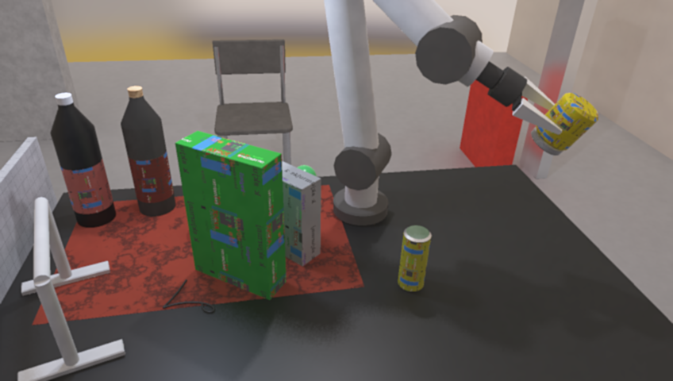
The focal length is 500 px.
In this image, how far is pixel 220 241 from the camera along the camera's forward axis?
966mm

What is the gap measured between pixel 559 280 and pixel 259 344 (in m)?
0.64

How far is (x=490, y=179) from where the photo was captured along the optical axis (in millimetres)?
1411

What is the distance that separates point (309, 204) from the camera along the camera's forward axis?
3.295 feet

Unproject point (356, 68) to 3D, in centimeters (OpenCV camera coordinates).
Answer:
(4.3, -25.6, 104.1)

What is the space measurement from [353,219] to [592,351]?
561 mm

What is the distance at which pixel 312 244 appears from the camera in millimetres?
1067

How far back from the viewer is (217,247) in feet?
3.21

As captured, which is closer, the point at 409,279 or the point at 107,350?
the point at 107,350

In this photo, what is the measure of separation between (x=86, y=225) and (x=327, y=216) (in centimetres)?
57.0

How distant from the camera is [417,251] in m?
0.95

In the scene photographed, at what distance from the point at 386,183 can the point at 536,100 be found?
1.614ft

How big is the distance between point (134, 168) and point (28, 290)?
332 mm

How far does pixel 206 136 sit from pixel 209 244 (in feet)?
0.72

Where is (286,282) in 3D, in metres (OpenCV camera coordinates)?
(-0.102, 0.191, 1.023)

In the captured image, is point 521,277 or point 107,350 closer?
point 107,350

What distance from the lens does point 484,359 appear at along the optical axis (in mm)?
870

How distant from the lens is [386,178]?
140.4 centimetres

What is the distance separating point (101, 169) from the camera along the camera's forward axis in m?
1.13

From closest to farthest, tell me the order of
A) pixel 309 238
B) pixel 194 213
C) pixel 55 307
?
pixel 55 307 → pixel 194 213 → pixel 309 238

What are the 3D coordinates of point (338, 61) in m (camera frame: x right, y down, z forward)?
(0.004, -0.272, 1.043)

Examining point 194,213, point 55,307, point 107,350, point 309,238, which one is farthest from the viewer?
point 309,238
